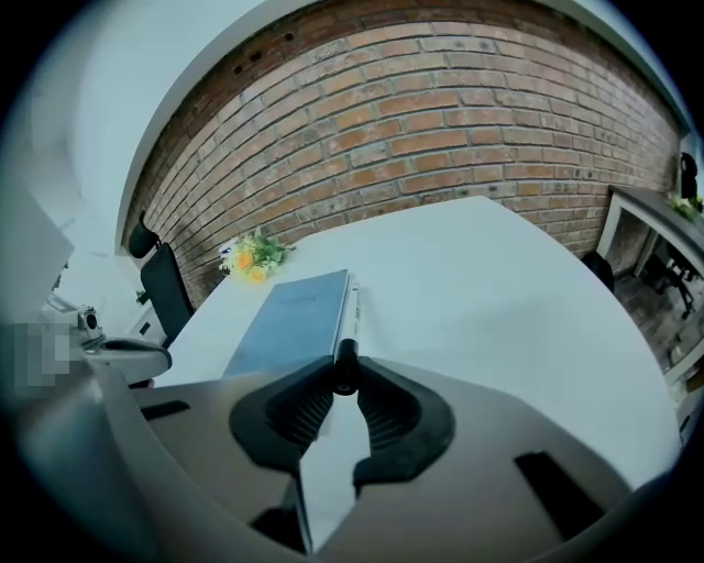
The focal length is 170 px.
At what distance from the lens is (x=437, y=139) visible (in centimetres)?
36.2

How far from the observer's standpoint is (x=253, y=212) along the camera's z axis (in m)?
0.594

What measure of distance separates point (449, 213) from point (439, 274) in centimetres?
21.0

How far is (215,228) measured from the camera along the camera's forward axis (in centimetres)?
66.2

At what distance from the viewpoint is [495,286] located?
0.156 metres

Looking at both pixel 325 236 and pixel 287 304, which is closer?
pixel 287 304

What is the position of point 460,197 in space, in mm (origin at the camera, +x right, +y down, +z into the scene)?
(359, -261, 453)

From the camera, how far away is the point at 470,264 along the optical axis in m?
0.195

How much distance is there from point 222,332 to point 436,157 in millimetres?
684

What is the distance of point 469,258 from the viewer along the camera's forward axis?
8.01 inches

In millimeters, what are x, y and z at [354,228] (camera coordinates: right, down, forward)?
(13, -128, 420)

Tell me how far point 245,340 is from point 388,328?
0.201 metres

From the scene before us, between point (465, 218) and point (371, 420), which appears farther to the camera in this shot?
point (465, 218)

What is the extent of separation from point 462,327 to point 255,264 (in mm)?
382

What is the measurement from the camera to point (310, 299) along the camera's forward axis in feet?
0.764

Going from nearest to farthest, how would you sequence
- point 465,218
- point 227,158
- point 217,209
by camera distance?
1. point 465,218
2. point 227,158
3. point 217,209

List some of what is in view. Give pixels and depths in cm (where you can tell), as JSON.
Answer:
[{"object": "black chair", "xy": [166, 287]}, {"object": "white pen", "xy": [349, 311], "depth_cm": 20.1}, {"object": "white tabletop", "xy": [495, 285], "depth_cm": 15.7}, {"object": "brick wall", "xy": [440, 120]}, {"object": "blue notebook", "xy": [288, 324], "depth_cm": 20.7}]

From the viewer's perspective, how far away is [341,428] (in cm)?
10.7
